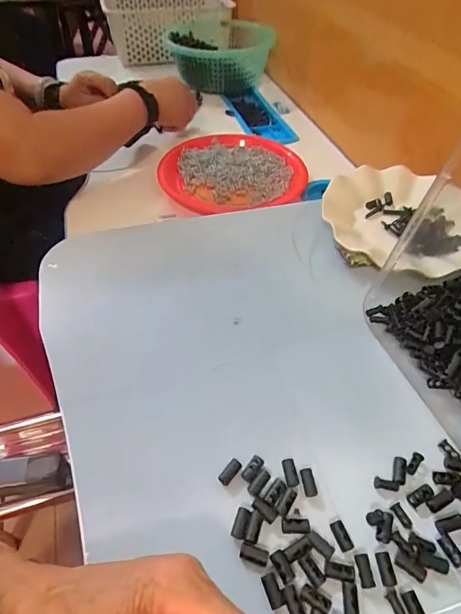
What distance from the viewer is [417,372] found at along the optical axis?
341mm

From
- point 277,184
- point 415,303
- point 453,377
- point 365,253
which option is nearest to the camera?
point 453,377

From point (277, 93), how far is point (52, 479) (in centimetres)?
93.7

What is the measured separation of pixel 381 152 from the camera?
113.2 cm

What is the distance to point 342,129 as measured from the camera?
40.79 inches

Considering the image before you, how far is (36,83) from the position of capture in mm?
831

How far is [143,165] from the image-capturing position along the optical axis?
2.204ft

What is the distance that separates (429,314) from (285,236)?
167 mm

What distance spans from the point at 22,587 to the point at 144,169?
23.44 inches

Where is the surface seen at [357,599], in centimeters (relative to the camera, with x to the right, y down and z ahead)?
(7.7, 17.7, 24.4)

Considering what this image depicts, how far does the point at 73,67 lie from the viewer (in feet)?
3.536

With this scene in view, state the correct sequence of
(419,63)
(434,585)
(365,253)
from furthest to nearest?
(419,63), (365,253), (434,585)

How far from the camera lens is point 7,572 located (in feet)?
0.735

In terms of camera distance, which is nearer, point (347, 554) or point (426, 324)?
point (347, 554)

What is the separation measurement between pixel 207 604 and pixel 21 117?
0.613 meters

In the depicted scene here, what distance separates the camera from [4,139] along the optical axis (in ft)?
2.057

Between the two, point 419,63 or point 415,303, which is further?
point 419,63

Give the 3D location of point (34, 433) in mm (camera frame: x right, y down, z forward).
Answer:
(-413, 266, 845)

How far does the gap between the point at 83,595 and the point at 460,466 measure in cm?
26.2

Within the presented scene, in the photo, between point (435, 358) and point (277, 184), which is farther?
point (277, 184)

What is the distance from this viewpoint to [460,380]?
12.86 inches

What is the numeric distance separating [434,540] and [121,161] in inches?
25.15

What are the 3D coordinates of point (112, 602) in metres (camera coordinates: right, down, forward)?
(-0.056, 0.140, 0.190)
